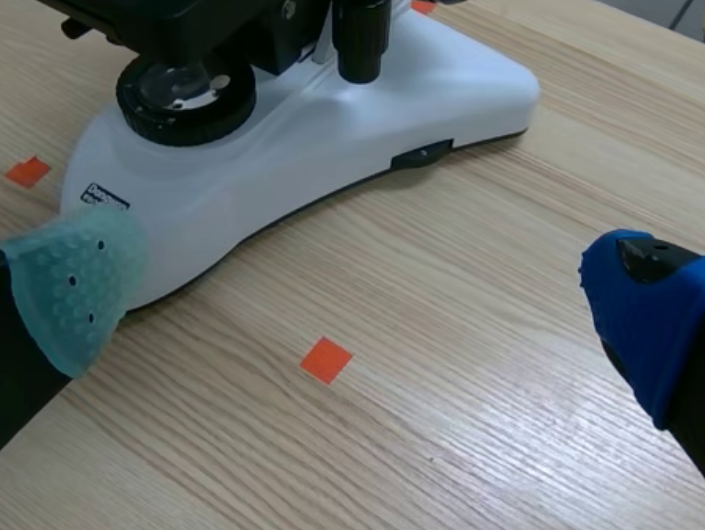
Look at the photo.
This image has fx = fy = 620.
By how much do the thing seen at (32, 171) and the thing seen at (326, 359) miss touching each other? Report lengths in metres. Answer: 0.196
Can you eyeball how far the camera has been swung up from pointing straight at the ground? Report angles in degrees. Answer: 32
